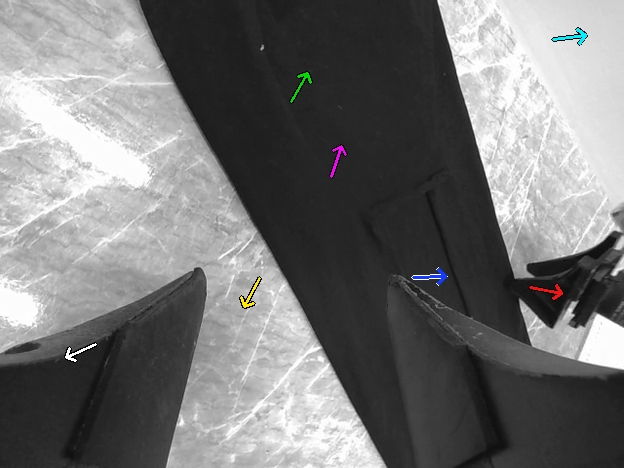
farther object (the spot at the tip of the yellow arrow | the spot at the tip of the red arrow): the spot at the tip of the red arrow
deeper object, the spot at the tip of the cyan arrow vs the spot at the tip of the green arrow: the spot at the tip of the cyan arrow
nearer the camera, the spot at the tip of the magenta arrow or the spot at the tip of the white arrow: the spot at the tip of the white arrow
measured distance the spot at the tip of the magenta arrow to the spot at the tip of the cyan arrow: 36.0 centimetres
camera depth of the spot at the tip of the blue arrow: 46.6 centimetres
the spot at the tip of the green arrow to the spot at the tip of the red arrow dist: 38.3 centimetres
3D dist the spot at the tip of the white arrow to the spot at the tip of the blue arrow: 45.1 centimetres
